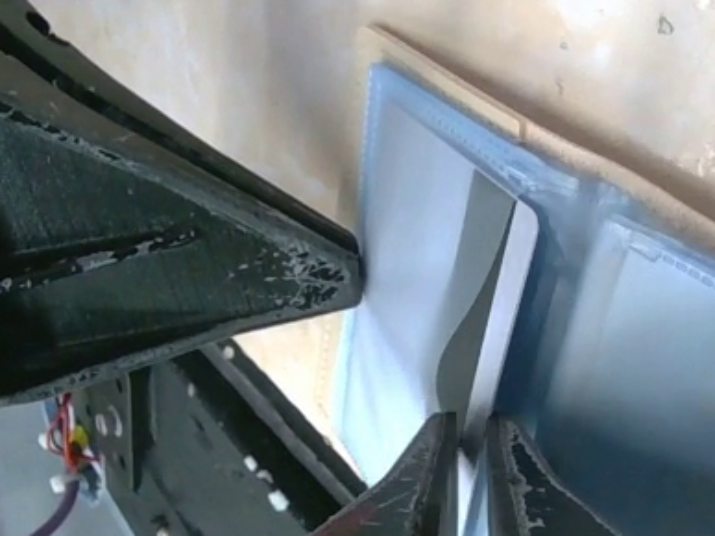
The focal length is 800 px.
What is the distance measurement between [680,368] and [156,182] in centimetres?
10.0

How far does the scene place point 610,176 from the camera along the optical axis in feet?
0.407

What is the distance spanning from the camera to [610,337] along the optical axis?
12.3 centimetres

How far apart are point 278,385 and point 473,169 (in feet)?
0.405

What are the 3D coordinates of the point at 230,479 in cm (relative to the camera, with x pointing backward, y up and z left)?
(-28.9, -7.5, 4.4)

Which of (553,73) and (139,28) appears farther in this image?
(139,28)

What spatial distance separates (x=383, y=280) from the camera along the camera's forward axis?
174 millimetres

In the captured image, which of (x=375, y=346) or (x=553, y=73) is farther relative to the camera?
(x=375, y=346)

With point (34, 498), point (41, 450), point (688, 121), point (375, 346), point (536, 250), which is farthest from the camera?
point (34, 498)

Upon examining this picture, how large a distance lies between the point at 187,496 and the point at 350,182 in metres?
0.182

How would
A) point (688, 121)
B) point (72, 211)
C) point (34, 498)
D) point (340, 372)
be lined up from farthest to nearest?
1. point (34, 498)
2. point (340, 372)
3. point (72, 211)
4. point (688, 121)

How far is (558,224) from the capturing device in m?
0.131

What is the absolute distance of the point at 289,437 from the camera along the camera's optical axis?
0.863 ft

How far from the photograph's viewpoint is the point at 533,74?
0.139 m

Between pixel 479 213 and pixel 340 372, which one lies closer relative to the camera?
pixel 479 213

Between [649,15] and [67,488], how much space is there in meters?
0.412

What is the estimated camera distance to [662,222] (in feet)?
0.382

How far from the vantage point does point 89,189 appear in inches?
6.33

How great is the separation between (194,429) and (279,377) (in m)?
0.078

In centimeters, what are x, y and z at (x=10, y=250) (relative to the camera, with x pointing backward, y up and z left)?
(-16.5, 0.3, 6.4)

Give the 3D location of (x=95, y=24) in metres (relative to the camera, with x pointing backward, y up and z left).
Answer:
(-0.315, 0.088, 0.093)

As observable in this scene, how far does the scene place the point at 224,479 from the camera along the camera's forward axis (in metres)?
0.293
